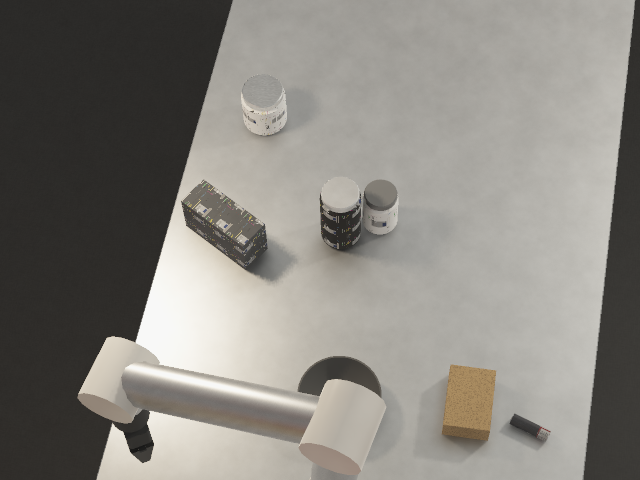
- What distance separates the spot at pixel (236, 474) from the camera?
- 2.37 m
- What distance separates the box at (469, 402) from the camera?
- 2.38 m
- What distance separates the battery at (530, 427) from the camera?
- 2.38 m
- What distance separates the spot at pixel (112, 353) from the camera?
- 2.00 m
